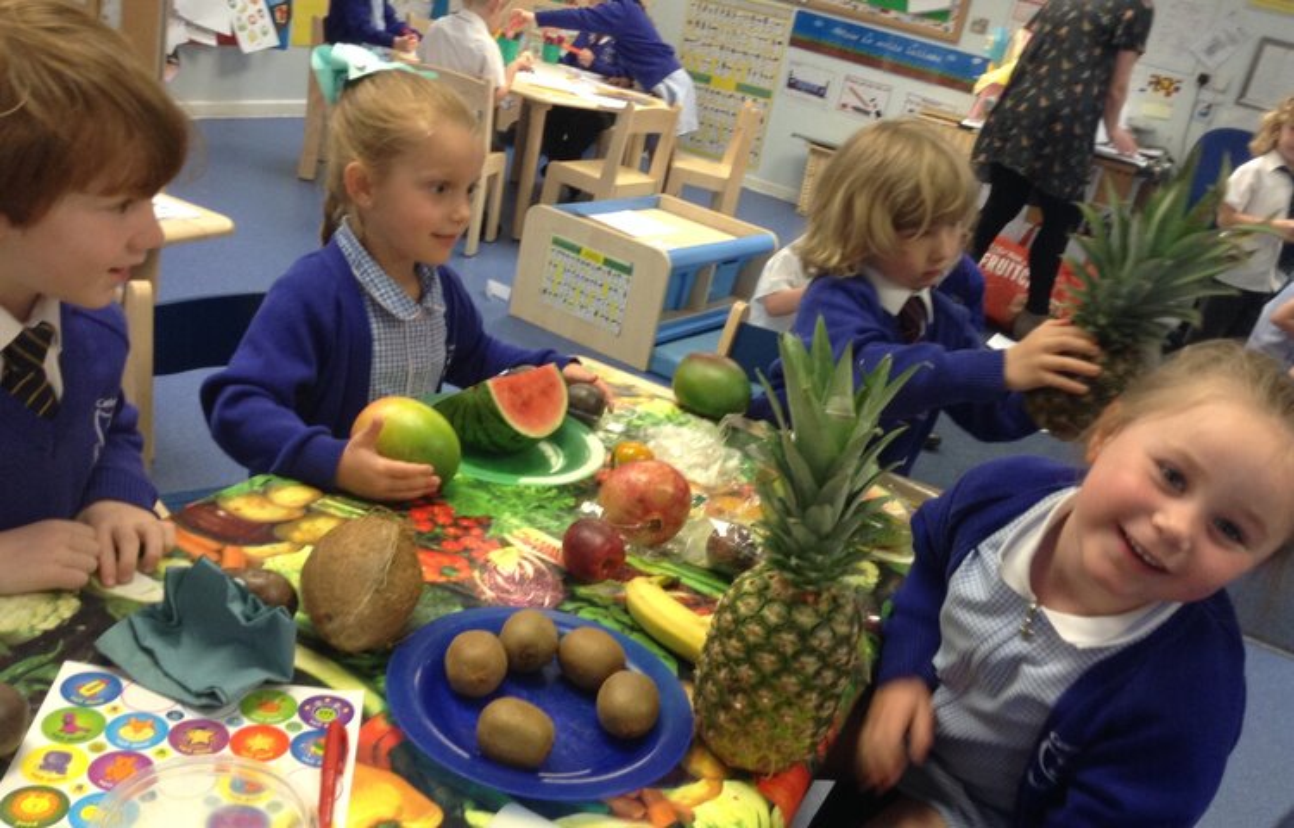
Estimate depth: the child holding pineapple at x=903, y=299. 6.6 ft.
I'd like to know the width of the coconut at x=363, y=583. 0.3 ft.
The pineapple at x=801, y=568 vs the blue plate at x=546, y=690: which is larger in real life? The pineapple.
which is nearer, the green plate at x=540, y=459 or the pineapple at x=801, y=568 The pineapple.
